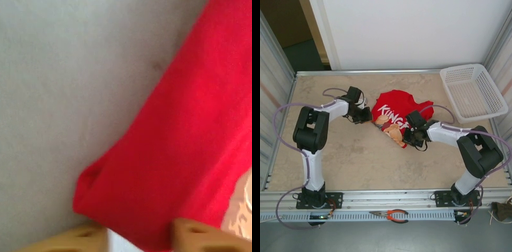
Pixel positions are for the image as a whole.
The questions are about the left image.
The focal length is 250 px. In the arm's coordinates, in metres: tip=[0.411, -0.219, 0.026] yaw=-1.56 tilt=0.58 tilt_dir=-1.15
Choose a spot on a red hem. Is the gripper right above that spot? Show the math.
Red hem: pixel (145, 224)
Going straight down, the gripper lands at: (138, 229)
Error right in the image ~ -0.002 m
Error up in the image ~ 0.007 m
Image right, in the arm's axes = (cos(yaw), sin(yaw)) = (cos(-1.56), sin(-1.56)) = (0.011, -1.000)
Image up, in the arm's axes = (-sin(yaw), cos(yaw)) = (1.000, 0.011)
Move = error right * image right + error up * image up = -0.002 * (0.011, -1.000) + 0.007 * (1.000, 0.011) = (0.007, 0.002) m
New position = tip + move = (0.411, -0.219) + (0.007, 0.002) = (0.418, -0.217) m
Length of the move = sqrt(0.007**2 + 0.002**2) = 0.007 m
Lined up (within 0.02 m)? 0.007 < 0.02, so yes
